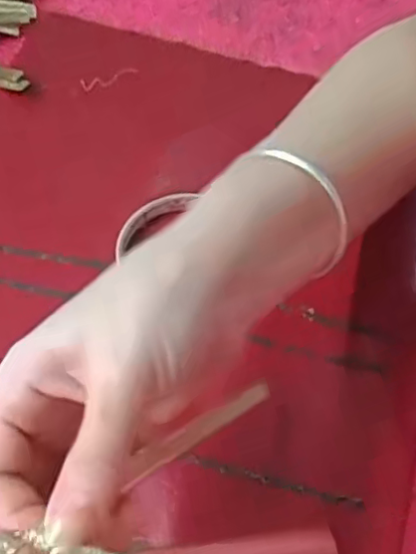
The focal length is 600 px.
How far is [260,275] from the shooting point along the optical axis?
0.22 metres

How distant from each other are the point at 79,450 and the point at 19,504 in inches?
0.99

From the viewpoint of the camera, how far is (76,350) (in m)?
0.18

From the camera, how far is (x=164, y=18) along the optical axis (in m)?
0.50

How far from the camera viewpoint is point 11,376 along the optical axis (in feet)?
0.61

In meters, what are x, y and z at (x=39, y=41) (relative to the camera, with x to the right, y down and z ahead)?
(-0.116, -0.154, 0.453)

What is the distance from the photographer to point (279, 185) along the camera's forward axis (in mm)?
227

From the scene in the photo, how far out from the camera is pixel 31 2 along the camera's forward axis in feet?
1.62

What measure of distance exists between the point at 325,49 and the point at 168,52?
11.6cm

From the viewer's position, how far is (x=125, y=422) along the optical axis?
0.17 metres

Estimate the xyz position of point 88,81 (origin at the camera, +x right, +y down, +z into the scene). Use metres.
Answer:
(-0.080, -0.123, 0.434)

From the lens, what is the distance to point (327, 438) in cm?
29.8

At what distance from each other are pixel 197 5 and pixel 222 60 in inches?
2.95

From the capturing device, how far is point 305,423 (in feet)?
0.99

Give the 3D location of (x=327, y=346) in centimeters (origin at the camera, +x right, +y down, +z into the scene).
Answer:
(6.4, 4.0, 32.5)
